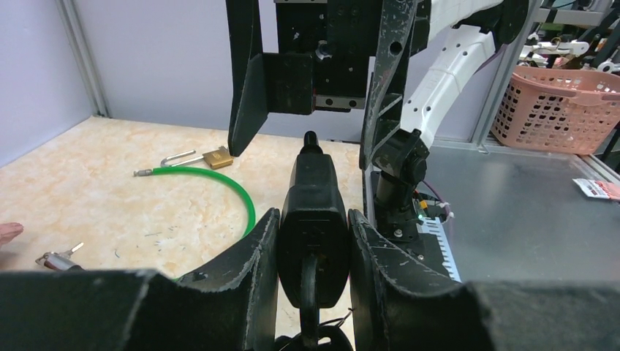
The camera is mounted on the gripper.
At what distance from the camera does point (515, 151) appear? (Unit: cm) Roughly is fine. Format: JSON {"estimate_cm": 79}
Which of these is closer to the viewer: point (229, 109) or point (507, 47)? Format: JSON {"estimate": "point (507, 47)"}
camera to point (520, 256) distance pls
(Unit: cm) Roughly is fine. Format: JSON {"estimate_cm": 49}
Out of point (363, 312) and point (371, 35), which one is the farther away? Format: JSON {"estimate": "point (371, 35)"}
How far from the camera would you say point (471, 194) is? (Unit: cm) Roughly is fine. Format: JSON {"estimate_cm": 62}
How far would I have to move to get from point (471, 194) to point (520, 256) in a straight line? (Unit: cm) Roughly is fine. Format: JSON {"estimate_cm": 16}
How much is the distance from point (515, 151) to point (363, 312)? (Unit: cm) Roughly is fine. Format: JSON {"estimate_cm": 85}
